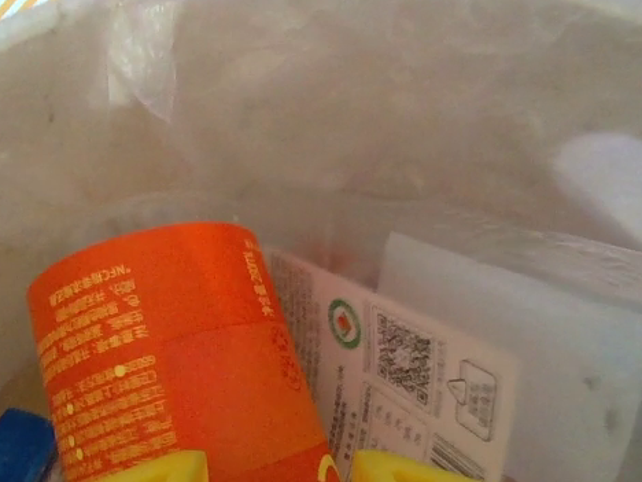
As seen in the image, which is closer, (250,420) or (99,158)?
(250,420)

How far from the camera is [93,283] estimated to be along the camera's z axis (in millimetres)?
105

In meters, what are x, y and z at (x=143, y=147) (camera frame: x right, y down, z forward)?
(-0.046, -0.024, 0.138)

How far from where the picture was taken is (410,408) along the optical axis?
11.6cm

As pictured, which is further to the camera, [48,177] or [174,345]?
[48,177]

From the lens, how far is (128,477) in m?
0.07

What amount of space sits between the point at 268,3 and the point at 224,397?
86mm

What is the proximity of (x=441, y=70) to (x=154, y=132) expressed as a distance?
74mm

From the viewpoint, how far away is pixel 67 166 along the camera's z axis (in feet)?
0.41

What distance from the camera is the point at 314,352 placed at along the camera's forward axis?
0.14m

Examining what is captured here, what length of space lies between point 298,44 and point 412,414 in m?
0.09

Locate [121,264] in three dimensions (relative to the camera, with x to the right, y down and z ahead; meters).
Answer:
(-0.040, 0.005, 0.106)

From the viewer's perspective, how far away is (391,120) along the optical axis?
0.16 meters

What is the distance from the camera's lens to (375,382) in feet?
0.40

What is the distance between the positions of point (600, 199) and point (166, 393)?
0.14 m

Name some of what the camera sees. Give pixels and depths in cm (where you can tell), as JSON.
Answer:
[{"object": "orange-labelled bottle", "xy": [176, 357], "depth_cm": 10.0}, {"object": "blue cap", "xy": [7, 459]}, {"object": "white printed label", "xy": [421, 383], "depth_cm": 11.5}, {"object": "bag-lined bin", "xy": [325, 109], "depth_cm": 15.3}]

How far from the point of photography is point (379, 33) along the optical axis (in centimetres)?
13.2

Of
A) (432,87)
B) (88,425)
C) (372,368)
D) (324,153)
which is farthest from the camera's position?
(324,153)
